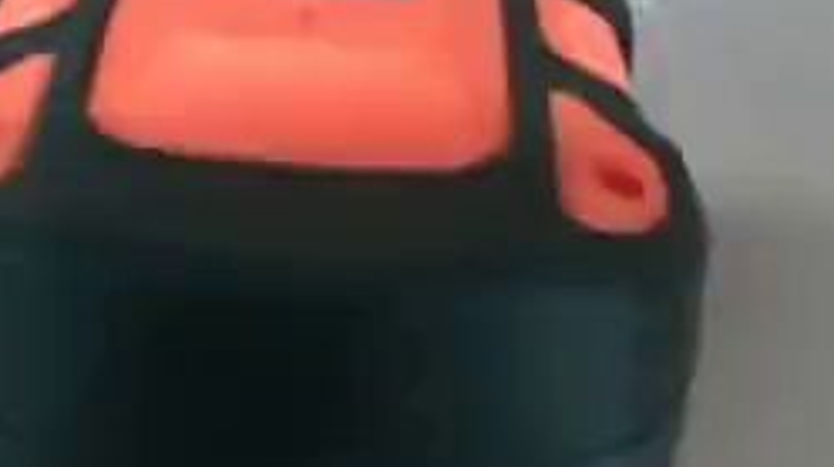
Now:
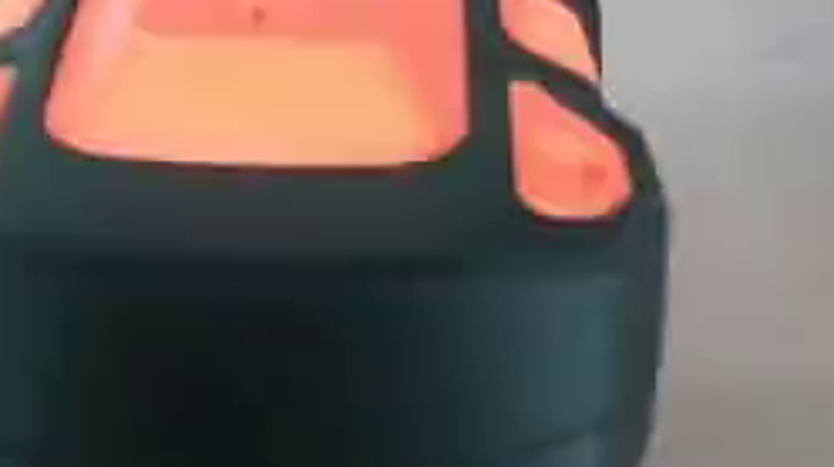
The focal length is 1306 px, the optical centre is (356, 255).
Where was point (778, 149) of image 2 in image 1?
out of view
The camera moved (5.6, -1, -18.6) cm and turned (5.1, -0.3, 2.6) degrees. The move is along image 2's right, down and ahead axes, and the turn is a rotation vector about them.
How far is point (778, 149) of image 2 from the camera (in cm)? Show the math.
In image 1: out of view, so can't triangulate
Depth ≈ 35.7 cm
